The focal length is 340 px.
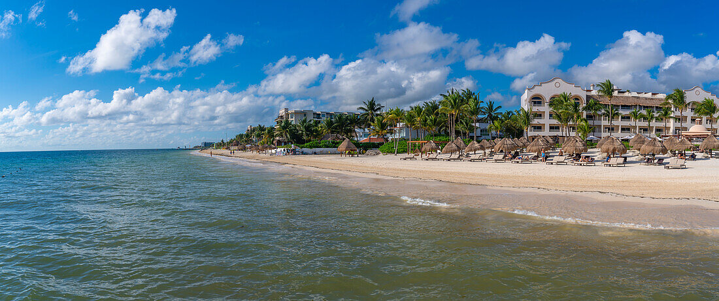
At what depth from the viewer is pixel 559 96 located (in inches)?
2228

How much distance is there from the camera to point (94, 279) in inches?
253

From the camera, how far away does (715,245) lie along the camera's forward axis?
7.25m

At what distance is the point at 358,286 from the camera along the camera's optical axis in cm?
584

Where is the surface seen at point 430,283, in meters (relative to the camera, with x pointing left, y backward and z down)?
(-1.22, -5.85, 2.29)

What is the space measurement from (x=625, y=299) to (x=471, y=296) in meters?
2.24

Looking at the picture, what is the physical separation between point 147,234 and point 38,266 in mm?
2413

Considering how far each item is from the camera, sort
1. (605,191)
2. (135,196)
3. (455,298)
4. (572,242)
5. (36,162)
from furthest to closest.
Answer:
(36,162), (135,196), (605,191), (572,242), (455,298)

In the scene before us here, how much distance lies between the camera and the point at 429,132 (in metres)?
64.4

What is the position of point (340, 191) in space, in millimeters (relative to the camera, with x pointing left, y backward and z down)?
(926, -16922, 2048)

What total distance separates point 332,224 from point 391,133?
191 ft

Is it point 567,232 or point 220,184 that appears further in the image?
point 220,184

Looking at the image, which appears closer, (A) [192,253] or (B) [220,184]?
(A) [192,253]

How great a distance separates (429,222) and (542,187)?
8584 millimetres

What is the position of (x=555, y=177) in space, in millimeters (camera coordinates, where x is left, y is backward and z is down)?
(-10633, -18422, 1486)

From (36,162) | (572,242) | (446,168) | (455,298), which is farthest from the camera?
(36,162)

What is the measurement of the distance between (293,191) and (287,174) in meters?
11.1

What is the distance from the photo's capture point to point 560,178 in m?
18.0

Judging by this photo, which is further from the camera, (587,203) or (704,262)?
(587,203)

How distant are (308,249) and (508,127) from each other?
60496mm

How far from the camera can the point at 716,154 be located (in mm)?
30781

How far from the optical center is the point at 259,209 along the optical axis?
12617 mm

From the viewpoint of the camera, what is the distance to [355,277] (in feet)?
20.3
